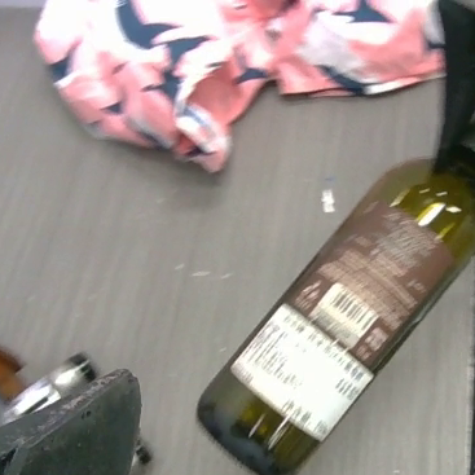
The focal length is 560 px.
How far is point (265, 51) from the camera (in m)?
0.621
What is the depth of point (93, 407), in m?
0.117
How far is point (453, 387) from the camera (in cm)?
48.8
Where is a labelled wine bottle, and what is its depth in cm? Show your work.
Position in the image: (278, 397)
Edges: (307, 266), (401, 343)
Apparent span = sqrt((401 - 307)^2 + (343 - 266)^2) = 122 px
Real span ≈ 6.8 cm
Distance from the camera = focal length * real span / apparent span = 560 * 6.8 / 122 = 31.2 cm
